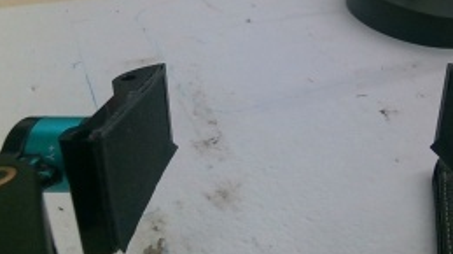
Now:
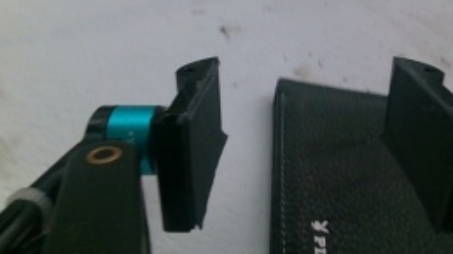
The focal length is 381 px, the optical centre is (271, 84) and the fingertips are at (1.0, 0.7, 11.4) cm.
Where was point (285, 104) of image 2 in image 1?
[446, 180]
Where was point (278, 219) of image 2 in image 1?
out of view
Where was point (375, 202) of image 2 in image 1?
out of view
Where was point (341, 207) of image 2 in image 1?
out of view
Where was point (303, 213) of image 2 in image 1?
out of view
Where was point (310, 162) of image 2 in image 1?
out of view
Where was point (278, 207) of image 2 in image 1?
out of view
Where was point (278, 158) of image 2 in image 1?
[443, 227]
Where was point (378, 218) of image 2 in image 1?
out of view
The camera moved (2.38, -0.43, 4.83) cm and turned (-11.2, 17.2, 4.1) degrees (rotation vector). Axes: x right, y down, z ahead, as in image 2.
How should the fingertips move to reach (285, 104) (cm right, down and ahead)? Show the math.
Same point in image 1: (446, 180)
Lens distortion: small
Corrected for the turn = (446, 180) rotated by (11.2, -17.2, -4.1) degrees = (321, 91)
Disparity in x = 321 − 285 = 36 px
Pixels from centre = 321 − 271 = 50 px
Depth = (focal length × move right − pixels from centre × move ahead) ÷ disparity = (381 × 2.38 − 50 × 4.83) ÷ 36 = (906.78 − 241.5) ÷ 36 = 665.28 ÷ 36 = 18.5 cm
Right of the camera = (x − centre x) × depth ÷ focal length = (285 − 271) × 18.5 ÷ 381 = 0.7 cm
Down from the camera = (y − centre y) × depth ÷ focal length = (104 − 84) × 18.5 ÷ 381 = 1.0 cm
From the fingertips = (right, down, depth) − fingertips = (0.7, 1.0, 18.5) − (1.0, 0.7, 11.4) = (-0.3, 0.3, 7.1) cm
Between the fingers? no
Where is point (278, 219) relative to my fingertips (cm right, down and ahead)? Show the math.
Same point in image 1: out of view, so can't triangulate
Estimated depth ≈ 13.8 cm
Right of the camera = (x − centre x) × depth ÷ focal length = (278 − 271) × 13.8 ÷ 381 = 0.3 cm
Down from the camera = (y − centre y) × depth ÷ focal length = (219 − 84) × 13.8 ÷ 381 = 4.9 cm
From the fingertips = (right, down, depth) − fingertips = (0.3, 4.9, 13.8) − (1.0, 0.7, 11.4) = (-0.7, 4.2, 2.4) cm
Between the fingers? no
